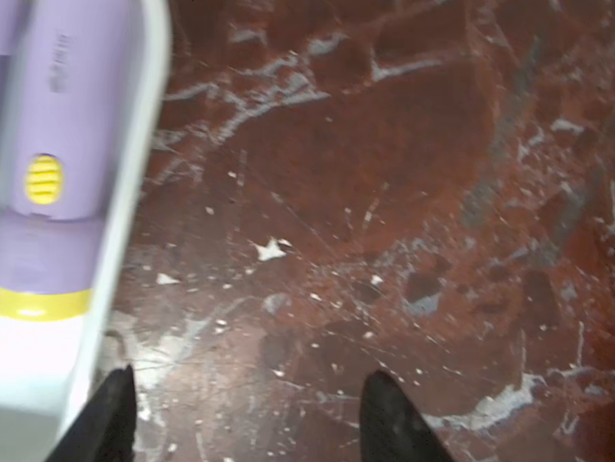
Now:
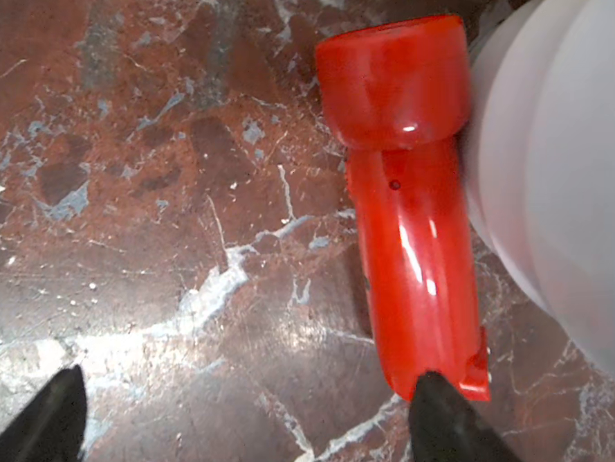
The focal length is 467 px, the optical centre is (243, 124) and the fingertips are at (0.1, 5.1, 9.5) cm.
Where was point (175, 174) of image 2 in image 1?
[504, 306]
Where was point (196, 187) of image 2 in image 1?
[516, 321]
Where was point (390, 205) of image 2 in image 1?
out of view
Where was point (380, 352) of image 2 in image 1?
out of view
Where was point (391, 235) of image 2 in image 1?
out of view
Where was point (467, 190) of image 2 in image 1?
out of view
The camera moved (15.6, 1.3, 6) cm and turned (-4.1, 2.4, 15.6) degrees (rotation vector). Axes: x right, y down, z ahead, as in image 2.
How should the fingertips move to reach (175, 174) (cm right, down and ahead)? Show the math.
Match in image 1: (504, 306)
Lens distortion: small
Corrected for the turn = (504, 306) rotated by (4.1, -2.4, -15.6) degrees = (507, 195)
Parallax in x = 507 − 175 = 332 px
Pixels from centre = 507 − 243 = 264 px
Depth = (focal length × move right − pixels from centre × move ahead) ÷ parallax = (467 × 15.6 − 264 × 6) ÷ 332 = (7285.2 − 1584) ÷ 332 = 5701.2 ÷ 332 = 17.2 cm
Right of the camera = (x − centre x) × depth ÷ focal length = (175 − 243) × 17.2 ÷ 467 = -2.5 cm
Down from the camera = (y − centre y) × depth ÷ focal length = (174 − 124) × 17.2 ÷ 467 = 1.8 cm
From the fingertips = (right, down, depth) − fingertips = (-2.5, 1.8, 17.2) − (0.1, 5.1, 9.5) = (-2.6, -3.3, 7.7) cm
Would closing now pinch that exact spot? no
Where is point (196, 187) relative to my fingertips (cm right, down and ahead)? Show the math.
Match in image 1: (516, 321)
Lens distortion: small
Corrected for the turn = (516, 321) rotated by (4.1, -2.4, -15.6) degrees = (521, 205)
Parallax in x = 521 − 196 = 325 px
Pixels from centre = 521 − 243 = 278 px
Depth = (focal length × move right − pixels from centre × move ahead) ÷ parallax = (467 × 15.6 − 278 × 6) ÷ 325 = (7285.2 − 1668) ÷ 325 = 5617.2 ÷ 325 = 17.3 cm
Right of the camera = (x − centre x) × depth ÷ focal length = (196 − 243) × 17.3 ÷ 467 = -1.7 cm
Down from the camera = (y − centre y) × depth ÷ focal length = (187 − 124) × 17.3 ÷ 467 = 2.3 cm
From the fingertips = (right, down, depth) − fingertips = (-1.7, 2.3, 17.3) − (0.1, 5.1, 9.5) = (-1.8, -2.8, 7.8) cm
Would closing now pinch that exact spot? no
